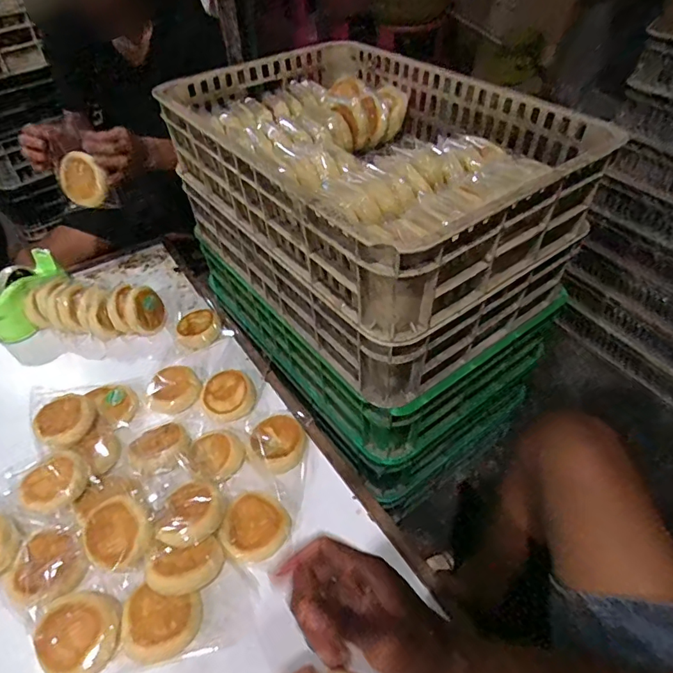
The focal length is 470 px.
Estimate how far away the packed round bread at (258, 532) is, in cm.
67.6
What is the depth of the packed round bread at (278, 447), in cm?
77.9
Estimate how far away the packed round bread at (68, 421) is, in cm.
79.9
